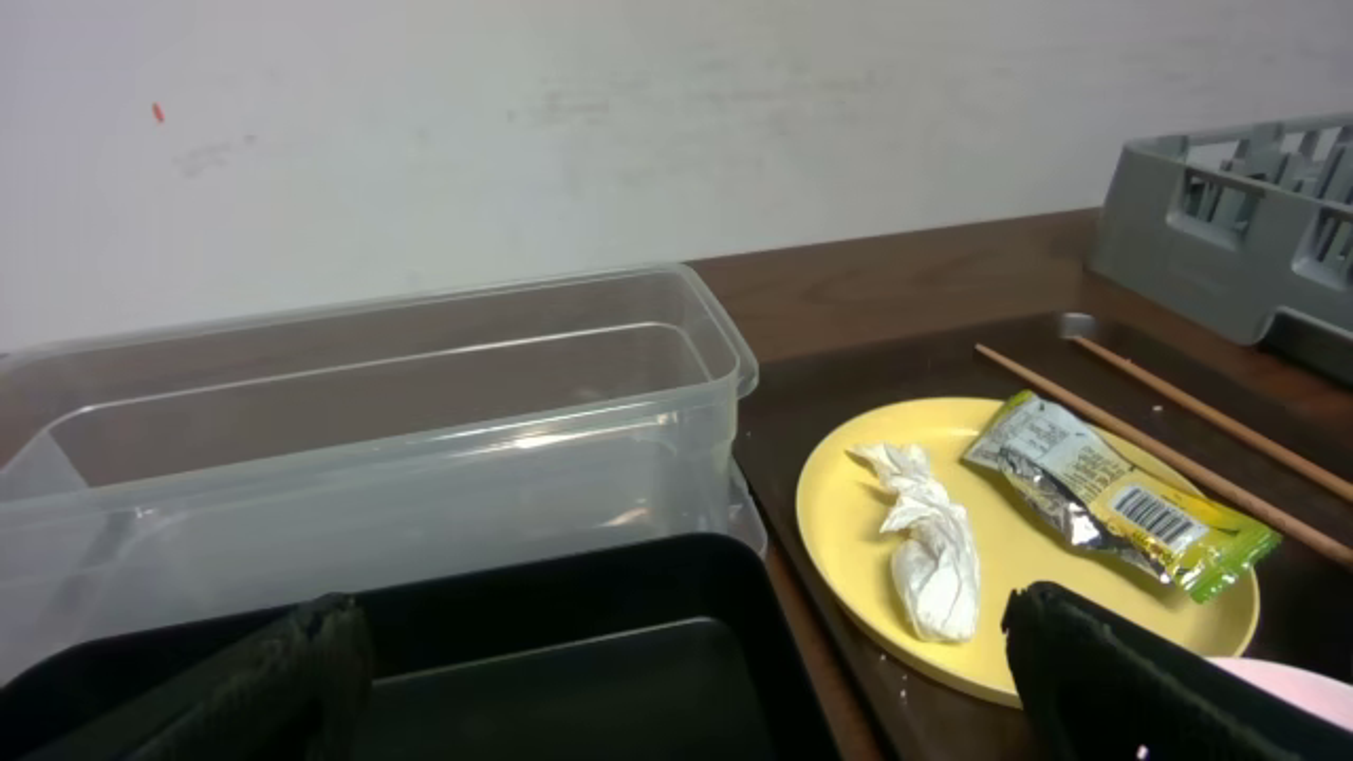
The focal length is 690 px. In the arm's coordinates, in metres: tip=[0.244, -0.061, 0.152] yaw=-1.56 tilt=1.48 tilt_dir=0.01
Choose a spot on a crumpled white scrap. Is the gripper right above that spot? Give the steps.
Crumpled white scrap: at (924, 548)
Going straight down, the gripper lands: below the picture
Offset right in the picture ≈ 0.100 m
Offset up in the picture ≈ 0.144 m
Picture right, in the arm's axes = (cos(yaw), sin(yaw)) = (cos(-1.56), sin(-1.56)) = (0.011, -1.000)
Picture up, in the arm's axes = (-sin(yaw), cos(yaw)) = (1.000, 0.011)
Move = offset right × picture right + offset up × picture up = 0.100 × (0.011, -1.000) + 0.144 × (1.000, 0.011) = (0.145, -0.098) m
Target = tip + move = (0.244, -0.061) + (0.145, -0.098) = (0.389, -0.159) m
Distance to move = √(0.145² + (-0.098)²) = 0.175 m
Lined up (within 0.02 m)? 0.175 ≥ 0.02, so no
